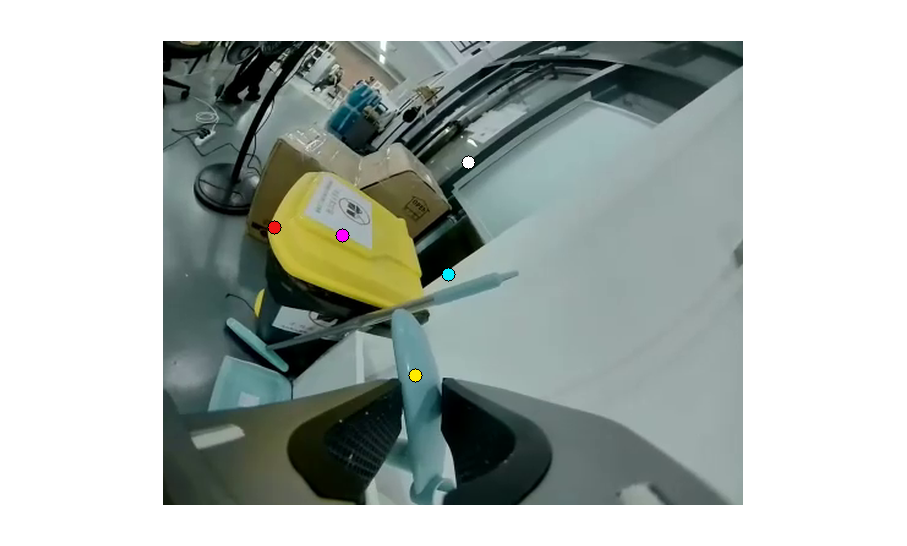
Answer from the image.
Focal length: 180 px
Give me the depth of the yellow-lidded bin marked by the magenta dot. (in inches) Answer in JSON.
{"answer_in": 12.3}

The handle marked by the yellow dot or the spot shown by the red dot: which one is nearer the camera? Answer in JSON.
{"answer": "handle marked by the yellow dot"}

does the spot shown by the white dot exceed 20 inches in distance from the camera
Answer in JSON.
{"answer": true}

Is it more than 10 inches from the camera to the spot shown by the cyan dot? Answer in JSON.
{"answer": true}

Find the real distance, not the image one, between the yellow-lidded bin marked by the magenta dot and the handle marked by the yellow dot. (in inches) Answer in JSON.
{"answer_in": 13.0}

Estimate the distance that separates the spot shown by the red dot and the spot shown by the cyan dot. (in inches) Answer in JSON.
{"answer_in": 15.2}

